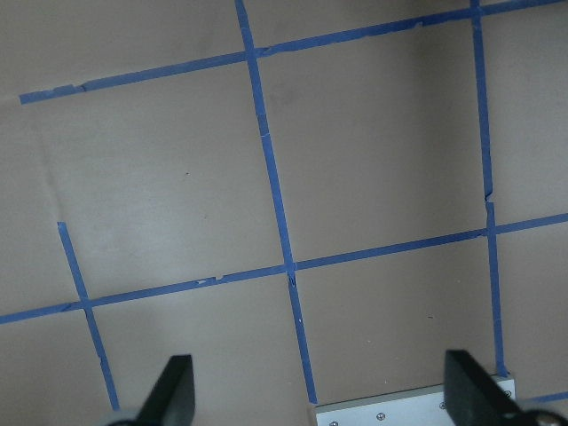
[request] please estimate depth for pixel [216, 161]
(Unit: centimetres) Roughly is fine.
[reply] ~45 centimetres
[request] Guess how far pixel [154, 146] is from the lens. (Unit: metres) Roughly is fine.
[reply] ~0.45 metres
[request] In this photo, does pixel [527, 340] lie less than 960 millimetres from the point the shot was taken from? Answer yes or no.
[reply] Yes
